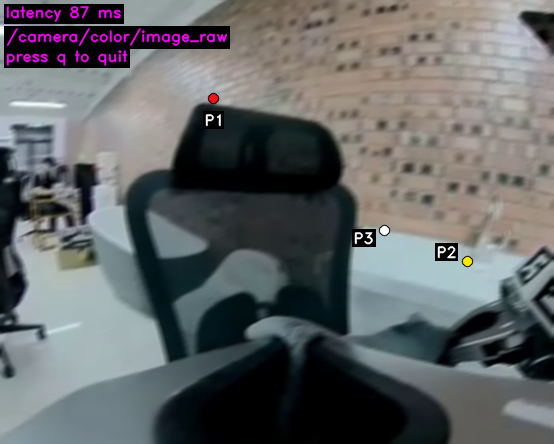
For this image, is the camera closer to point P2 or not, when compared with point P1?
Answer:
Yep.
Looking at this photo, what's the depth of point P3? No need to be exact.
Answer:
98 centimetres.
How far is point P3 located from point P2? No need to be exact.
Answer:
38 centimetres.
